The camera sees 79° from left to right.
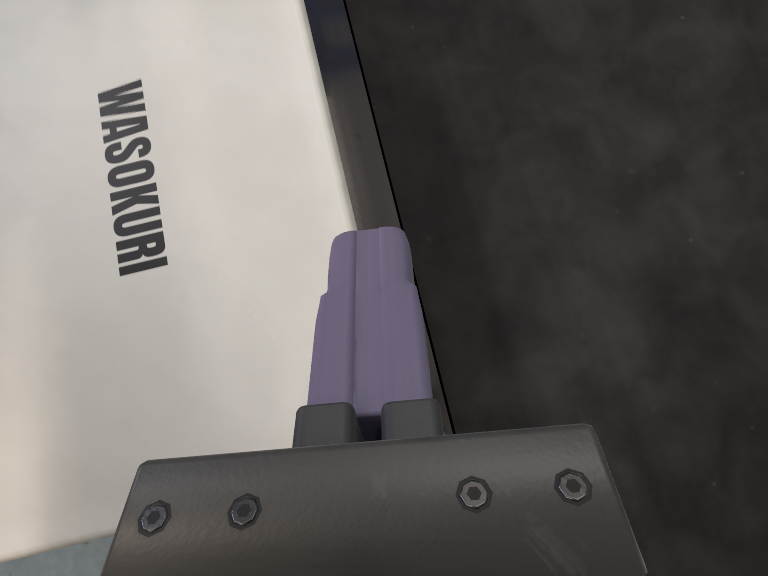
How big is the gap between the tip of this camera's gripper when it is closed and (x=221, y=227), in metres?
0.117

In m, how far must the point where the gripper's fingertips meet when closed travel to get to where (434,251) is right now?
0.212

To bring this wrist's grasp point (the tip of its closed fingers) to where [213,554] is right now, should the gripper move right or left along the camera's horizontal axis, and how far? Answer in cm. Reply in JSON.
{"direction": "left", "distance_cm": 1.9}

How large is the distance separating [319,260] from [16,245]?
0.479 ft

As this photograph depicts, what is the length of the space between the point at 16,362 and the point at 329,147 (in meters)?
0.173

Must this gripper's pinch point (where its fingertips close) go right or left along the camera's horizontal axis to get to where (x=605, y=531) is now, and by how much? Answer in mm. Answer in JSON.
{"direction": "right", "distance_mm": 30}

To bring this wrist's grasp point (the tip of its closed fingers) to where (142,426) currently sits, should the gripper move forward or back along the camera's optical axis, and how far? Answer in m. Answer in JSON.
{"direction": "forward", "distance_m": 0.074}

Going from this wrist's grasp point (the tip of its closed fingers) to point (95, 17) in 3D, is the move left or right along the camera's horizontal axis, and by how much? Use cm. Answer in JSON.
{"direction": "left", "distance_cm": 14.8}

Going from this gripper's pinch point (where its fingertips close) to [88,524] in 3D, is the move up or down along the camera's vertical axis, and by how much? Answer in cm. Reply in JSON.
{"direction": "down", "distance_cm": 10.9}

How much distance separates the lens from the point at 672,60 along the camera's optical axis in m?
0.358

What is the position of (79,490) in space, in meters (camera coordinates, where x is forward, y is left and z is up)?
(0.200, 0.130, -0.086)

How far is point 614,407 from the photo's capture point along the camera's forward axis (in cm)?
31.1

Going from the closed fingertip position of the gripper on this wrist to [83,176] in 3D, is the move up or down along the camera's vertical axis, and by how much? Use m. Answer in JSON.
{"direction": "up", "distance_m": 0.044}

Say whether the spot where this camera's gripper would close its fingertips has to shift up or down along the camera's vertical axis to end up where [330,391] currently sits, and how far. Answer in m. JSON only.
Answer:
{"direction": "down", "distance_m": 0.029}

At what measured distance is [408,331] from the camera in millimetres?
96

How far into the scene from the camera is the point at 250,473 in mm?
69

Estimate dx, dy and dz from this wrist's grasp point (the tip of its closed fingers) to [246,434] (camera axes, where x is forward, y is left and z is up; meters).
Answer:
(0.071, 0.056, -0.073)

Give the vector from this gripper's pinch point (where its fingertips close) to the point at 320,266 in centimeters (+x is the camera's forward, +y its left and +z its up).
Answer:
(8.4, 2.6, 0.0)

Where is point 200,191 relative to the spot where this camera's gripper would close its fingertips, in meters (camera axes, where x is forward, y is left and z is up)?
(0.094, 0.084, 0.036)

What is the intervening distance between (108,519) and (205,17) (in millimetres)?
243
